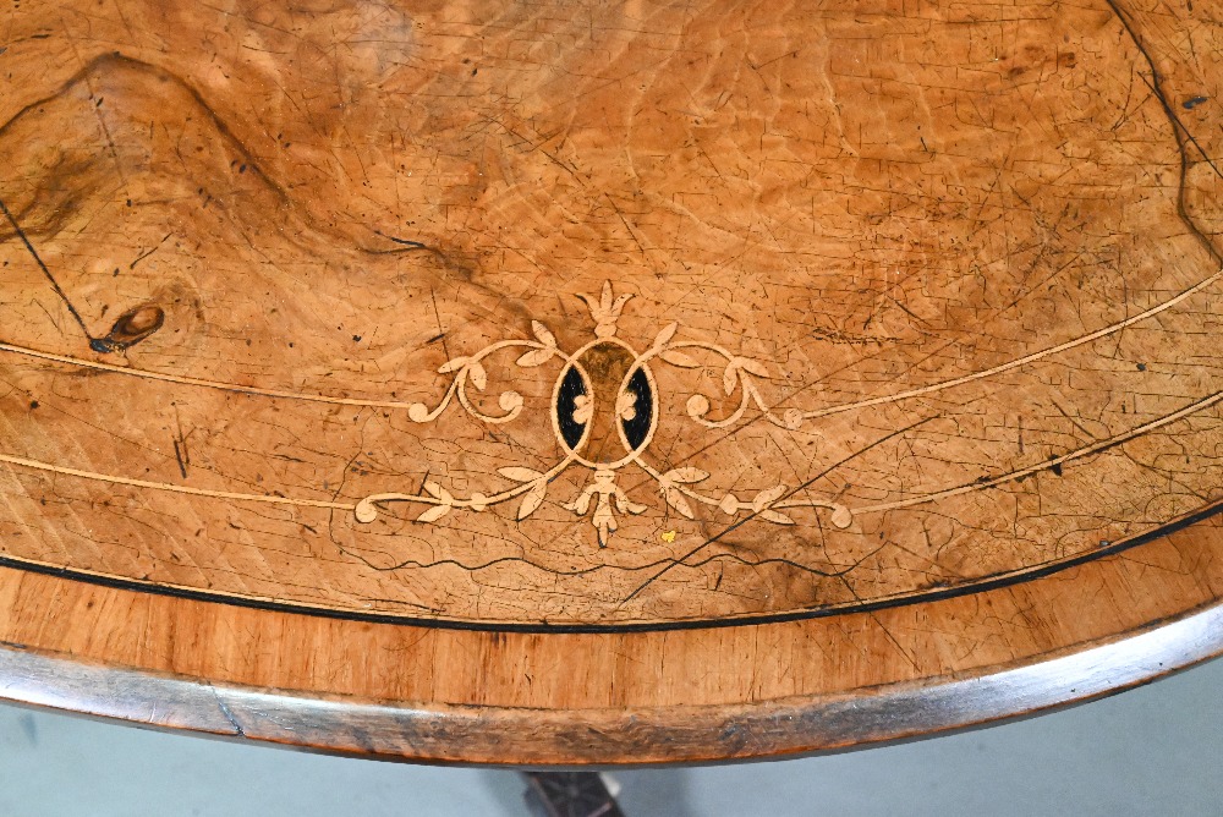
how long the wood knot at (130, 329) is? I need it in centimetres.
approx. 3.6cm

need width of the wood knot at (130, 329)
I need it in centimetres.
approx. 1.5cm

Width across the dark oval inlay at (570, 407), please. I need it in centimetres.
approx. 1.6cm

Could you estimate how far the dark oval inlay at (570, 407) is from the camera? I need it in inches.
approx. 29.6in

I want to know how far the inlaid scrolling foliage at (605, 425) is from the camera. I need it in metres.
approx. 0.748m

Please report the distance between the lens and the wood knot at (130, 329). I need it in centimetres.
approx. 76.4cm

